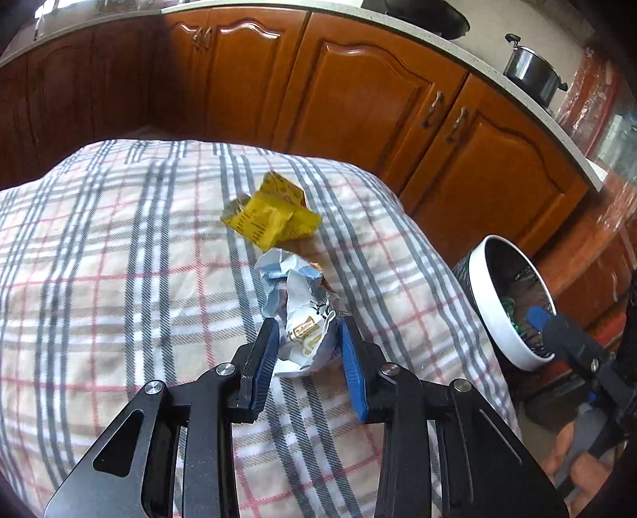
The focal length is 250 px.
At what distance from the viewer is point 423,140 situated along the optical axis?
529 millimetres

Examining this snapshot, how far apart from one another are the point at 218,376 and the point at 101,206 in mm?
198

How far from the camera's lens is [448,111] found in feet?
1.463

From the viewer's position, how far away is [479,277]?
23.3 cm

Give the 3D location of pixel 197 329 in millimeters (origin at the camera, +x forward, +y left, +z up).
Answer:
(133, 65, -41)

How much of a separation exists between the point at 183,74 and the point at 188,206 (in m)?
1.063

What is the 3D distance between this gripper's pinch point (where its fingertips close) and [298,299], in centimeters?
1.7

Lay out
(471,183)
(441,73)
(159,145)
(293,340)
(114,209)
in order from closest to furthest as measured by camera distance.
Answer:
1. (293,340)
2. (114,209)
3. (159,145)
4. (441,73)
5. (471,183)

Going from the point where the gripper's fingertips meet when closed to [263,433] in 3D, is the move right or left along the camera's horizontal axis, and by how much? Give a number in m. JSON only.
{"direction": "left", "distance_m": 0.023}

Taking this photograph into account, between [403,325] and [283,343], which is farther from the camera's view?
[403,325]

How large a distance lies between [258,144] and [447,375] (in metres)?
0.882

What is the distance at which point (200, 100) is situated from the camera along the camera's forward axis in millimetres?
802

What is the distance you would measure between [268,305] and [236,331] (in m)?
0.026

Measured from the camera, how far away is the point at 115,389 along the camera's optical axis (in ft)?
0.304

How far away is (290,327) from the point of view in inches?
4.74

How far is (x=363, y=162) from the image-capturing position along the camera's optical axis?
26.06 inches

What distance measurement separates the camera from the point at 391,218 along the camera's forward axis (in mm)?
232

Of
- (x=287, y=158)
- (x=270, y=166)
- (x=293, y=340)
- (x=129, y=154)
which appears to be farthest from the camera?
(x=129, y=154)

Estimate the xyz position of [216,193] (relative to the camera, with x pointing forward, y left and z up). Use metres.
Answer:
(0.206, 0.081, 0.061)

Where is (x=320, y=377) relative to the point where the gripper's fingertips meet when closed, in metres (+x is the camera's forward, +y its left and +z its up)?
(0.005, -0.009, -0.034)

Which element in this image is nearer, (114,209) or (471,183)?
(114,209)

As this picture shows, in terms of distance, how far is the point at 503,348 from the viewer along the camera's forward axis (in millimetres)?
194

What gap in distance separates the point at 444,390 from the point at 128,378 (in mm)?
154

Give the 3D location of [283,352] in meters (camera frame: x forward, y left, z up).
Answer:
(0.119, 0.012, -0.046)

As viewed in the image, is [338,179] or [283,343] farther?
[338,179]

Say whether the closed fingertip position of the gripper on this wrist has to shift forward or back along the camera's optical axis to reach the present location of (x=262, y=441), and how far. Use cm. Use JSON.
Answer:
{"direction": "back", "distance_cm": 2.6}

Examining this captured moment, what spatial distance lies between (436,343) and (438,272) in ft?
0.219
